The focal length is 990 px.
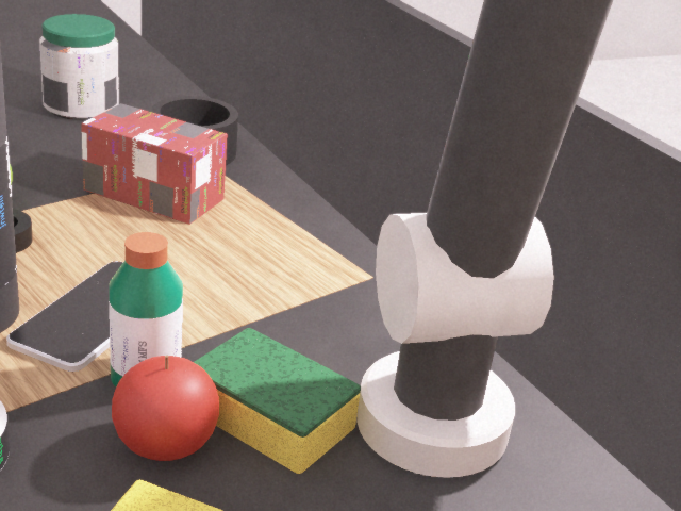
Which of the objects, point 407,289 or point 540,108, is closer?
point 540,108

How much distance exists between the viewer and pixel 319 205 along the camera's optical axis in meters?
1.031

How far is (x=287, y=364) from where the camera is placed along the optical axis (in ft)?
2.373

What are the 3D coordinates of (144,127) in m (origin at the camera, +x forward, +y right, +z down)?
(0.975, -0.193, -0.126)

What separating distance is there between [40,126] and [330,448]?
613mm

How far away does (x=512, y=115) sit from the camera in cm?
55.0

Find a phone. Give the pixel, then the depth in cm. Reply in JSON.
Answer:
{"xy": [70, 325], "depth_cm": 79.0}

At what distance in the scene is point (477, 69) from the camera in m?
0.553

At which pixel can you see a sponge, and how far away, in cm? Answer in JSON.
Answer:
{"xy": [280, 399], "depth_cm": 68.7}

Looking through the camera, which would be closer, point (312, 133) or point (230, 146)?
point (230, 146)

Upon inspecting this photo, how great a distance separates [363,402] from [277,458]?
0.074 metres

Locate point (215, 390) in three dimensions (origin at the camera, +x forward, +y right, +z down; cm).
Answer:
(67.6, -8.5, 9.2)

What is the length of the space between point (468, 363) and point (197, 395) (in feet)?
0.601

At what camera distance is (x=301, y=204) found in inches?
40.52

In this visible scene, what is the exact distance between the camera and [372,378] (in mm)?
727

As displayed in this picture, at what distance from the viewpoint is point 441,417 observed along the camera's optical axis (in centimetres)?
69.3

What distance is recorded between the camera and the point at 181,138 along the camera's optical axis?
96.0 cm

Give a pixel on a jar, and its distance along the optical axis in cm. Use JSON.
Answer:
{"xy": [79, 66], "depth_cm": 111.8}

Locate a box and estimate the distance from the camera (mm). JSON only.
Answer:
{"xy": [153, 162], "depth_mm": 952}

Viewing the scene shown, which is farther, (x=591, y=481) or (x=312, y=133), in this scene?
(x=312, y=133)

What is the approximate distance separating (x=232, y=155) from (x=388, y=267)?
0.466 m
